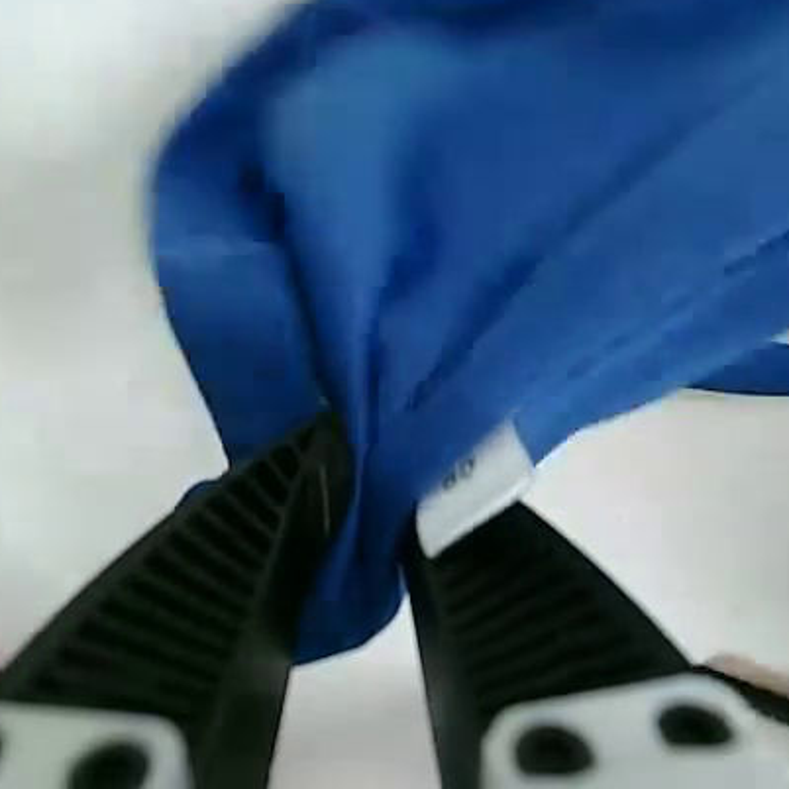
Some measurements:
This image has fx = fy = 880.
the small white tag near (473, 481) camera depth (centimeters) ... 10.8
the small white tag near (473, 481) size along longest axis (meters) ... 0.018
